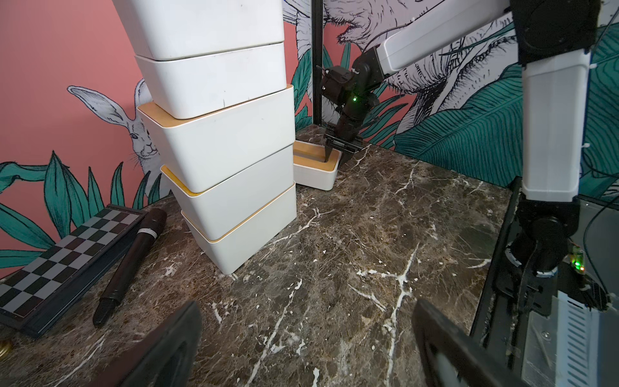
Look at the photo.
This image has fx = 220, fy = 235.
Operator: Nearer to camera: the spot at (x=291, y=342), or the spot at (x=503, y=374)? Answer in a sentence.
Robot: The spot at (x=503, y=374) is closer to the camera.
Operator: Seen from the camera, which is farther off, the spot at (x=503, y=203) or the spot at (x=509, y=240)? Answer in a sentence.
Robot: My answer is the spot at (x=503, y=203).
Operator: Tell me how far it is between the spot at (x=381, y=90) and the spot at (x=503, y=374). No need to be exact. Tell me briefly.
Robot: Straight line: 827 mm.
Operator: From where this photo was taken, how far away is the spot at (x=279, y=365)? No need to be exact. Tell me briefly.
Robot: Approximately 310 mm.
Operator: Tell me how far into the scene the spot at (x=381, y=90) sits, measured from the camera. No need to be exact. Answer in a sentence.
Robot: That's 765 mm.
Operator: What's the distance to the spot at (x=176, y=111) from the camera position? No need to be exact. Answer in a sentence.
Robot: It's 259 mm away.
